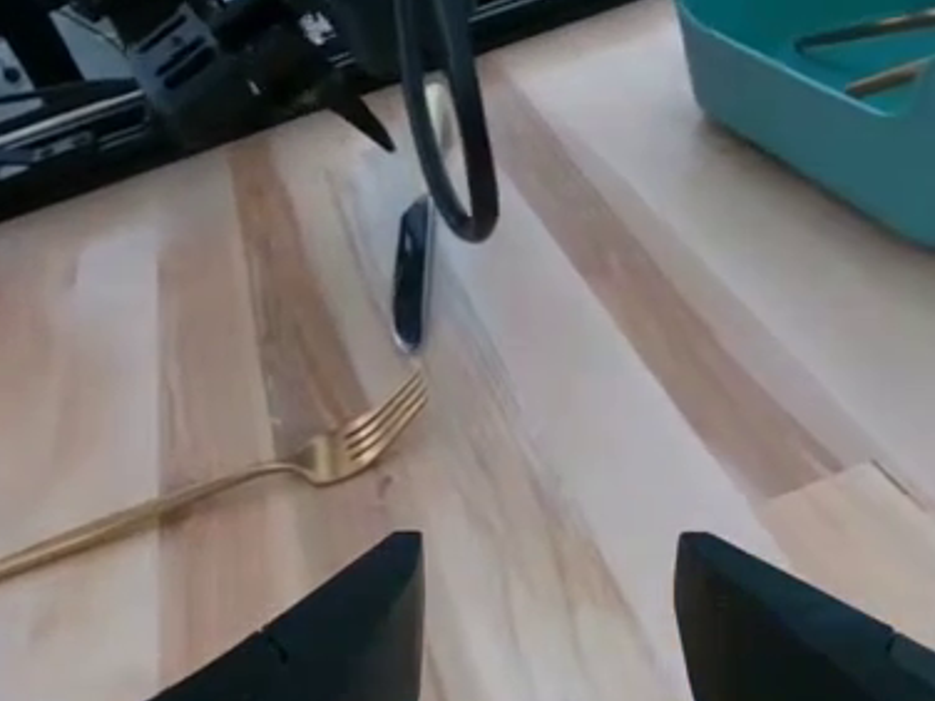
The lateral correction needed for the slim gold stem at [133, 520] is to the left.
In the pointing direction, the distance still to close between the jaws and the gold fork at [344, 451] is 16cm.
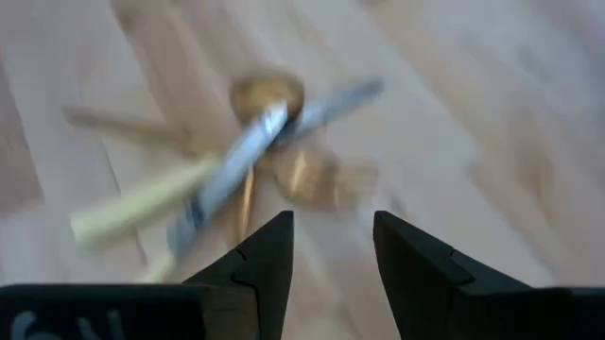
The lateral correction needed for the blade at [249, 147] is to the left.
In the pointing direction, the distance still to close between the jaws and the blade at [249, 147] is 8cm.
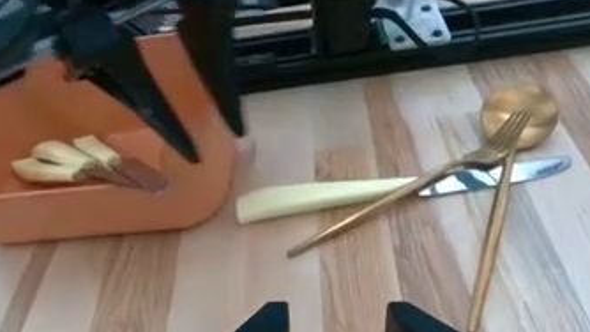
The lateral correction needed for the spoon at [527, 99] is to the right.
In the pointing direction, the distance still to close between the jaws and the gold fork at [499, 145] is 28cm.
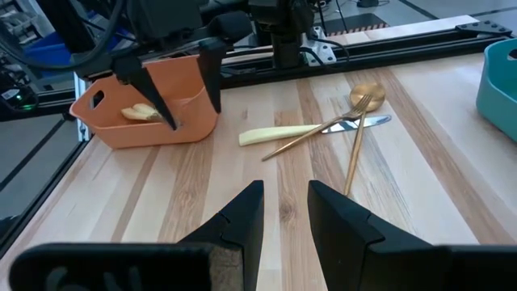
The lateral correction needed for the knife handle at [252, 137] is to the left.
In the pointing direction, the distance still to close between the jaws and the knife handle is 26cm.
